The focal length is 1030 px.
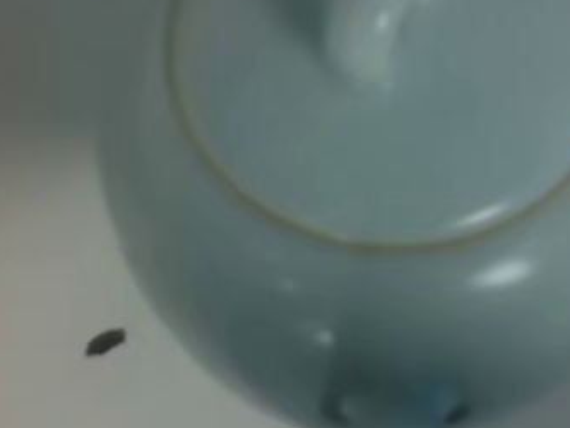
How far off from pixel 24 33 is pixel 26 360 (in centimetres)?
10.1

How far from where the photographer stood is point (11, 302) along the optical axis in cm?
26.1

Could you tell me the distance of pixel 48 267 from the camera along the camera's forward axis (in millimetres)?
260

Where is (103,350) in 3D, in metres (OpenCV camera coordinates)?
(-0.050, 0.038, 0.291)

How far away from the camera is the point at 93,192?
251 millimetres

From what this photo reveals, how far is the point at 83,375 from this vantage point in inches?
11.57

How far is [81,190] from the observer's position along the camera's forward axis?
0.249 m

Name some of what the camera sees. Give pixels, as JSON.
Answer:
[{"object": "blue porcelain teapot", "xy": [391, 151]}]

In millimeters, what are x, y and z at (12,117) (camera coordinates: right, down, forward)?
(-58, -21, 225)

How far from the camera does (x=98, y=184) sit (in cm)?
25.0

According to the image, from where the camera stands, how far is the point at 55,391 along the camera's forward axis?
292mm

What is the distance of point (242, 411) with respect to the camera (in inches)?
13.78
